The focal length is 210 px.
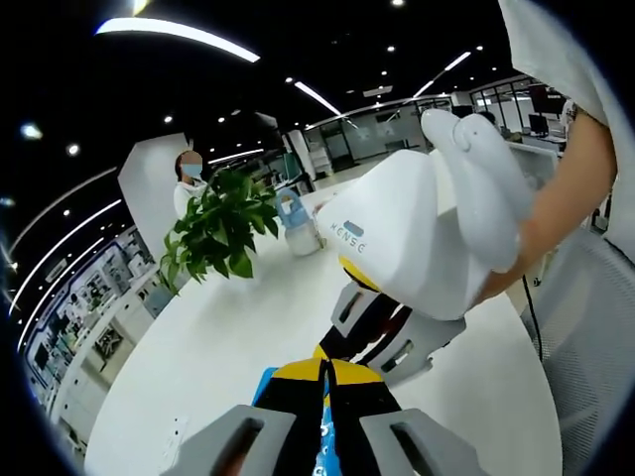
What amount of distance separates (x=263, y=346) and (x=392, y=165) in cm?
40.2

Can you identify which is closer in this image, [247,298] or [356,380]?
[356,380]

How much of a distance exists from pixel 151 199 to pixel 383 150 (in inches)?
218.08

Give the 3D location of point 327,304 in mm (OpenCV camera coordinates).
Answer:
(2, 104, 416)

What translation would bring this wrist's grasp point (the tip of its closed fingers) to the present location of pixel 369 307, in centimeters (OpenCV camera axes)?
(2.5, -2.2, 1.9)

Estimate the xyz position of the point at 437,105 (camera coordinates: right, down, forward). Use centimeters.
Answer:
(302.1, -406.5, 405.1)

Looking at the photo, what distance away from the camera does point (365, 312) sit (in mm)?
136

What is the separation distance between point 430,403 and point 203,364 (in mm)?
453

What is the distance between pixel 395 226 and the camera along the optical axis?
6.0cm

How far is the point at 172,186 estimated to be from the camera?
8.290ft

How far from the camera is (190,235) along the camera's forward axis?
446 millimetres

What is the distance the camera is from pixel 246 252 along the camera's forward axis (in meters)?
0.501

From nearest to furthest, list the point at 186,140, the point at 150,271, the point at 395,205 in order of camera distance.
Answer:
the point at 395,205 < the point at 150,271 < the point at 186,140

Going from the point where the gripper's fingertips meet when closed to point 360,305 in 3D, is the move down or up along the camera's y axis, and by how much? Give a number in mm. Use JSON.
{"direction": "up", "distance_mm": 22}

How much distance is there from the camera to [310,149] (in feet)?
17.780

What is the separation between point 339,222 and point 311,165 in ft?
20.043

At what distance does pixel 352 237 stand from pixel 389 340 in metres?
0.086

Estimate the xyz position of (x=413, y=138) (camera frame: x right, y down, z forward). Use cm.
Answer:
(240.3, -321.2, 480.9)

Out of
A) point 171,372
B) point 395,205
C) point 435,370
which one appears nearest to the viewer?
point 395,205

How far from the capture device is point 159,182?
2.292m

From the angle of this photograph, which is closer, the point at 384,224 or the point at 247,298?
the point at 384,224

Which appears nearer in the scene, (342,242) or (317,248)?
(342,242)

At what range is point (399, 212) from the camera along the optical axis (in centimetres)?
6.0

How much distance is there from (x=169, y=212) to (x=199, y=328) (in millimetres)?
2991

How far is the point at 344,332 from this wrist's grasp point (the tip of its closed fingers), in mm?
32

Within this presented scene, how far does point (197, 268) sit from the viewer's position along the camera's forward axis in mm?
440

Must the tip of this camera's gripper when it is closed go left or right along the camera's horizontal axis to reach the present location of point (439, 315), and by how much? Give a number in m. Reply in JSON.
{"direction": "right", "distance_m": 0.038}
